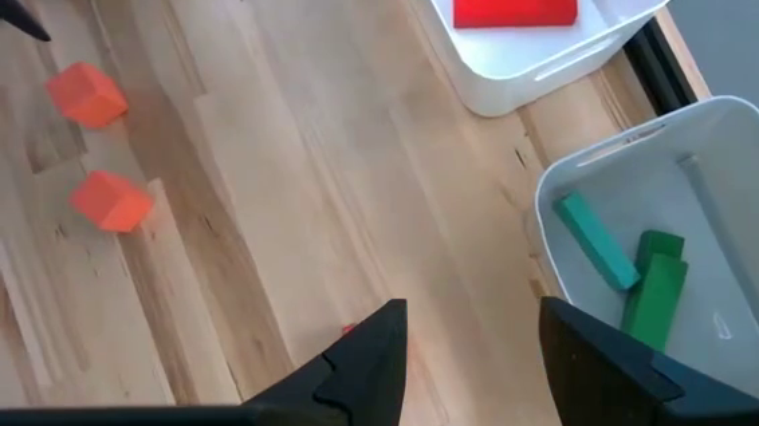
(1) Which is nearer the gripper: the orange-red block @ (85, 93), or the green block @ (604, 251)? Answer in JSON.
Solution: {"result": "green block"}
